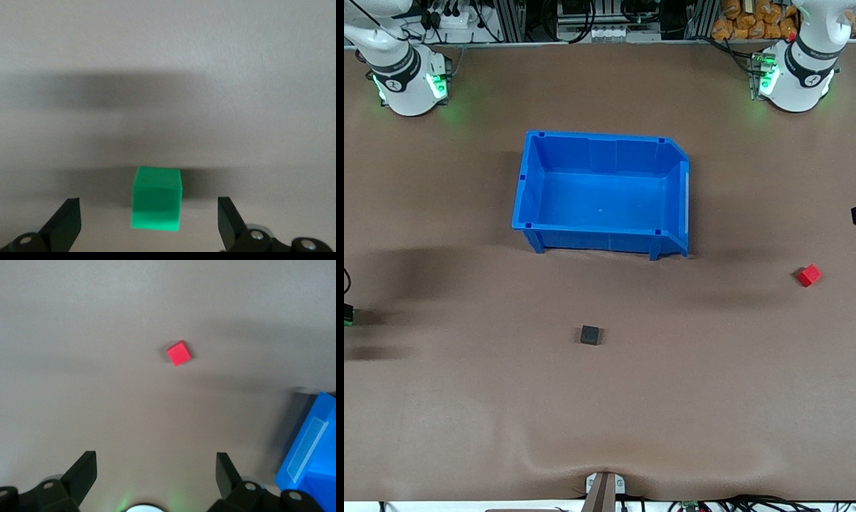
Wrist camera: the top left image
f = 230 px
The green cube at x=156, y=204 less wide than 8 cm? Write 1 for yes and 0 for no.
1

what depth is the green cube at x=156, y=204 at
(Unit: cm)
The green cube at x=156, y=204 is at a depth of 16.3 cm.

